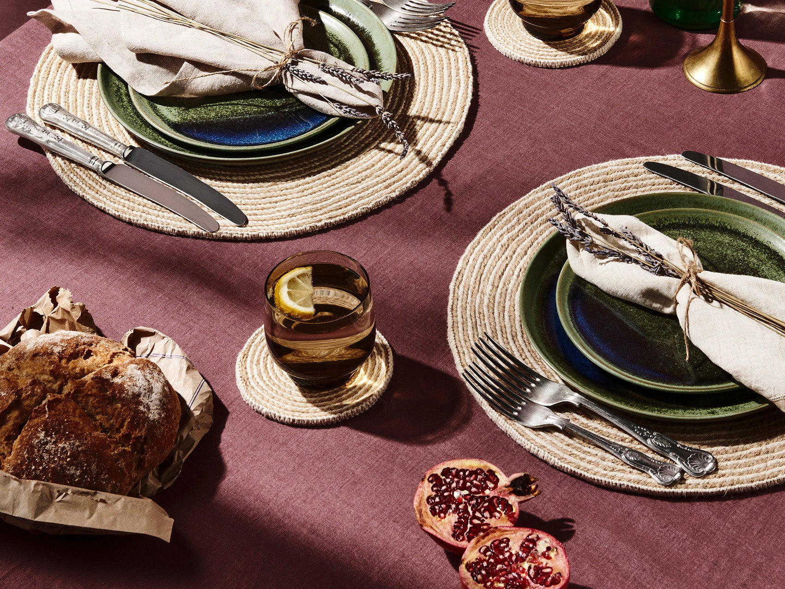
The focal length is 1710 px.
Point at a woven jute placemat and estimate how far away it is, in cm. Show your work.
Position in the image: (296, 178)
Opposite edges: (56, 170), (462, 126)
Size in the image = sqrt((462 - 56)**2 + (170 - 126)**2) = 408 px
True size ~ 35.0 cm
Depth = focal length * true size / size in the image = 1710 * 35.0 / 408 = 146.7 cm
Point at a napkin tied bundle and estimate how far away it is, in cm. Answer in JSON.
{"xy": [209, 3], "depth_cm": 154.8}
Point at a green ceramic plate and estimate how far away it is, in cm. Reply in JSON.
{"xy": [621, 388], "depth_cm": 127.0}
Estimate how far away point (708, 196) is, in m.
1.396
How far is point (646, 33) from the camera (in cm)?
159.7
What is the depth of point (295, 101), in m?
1.503
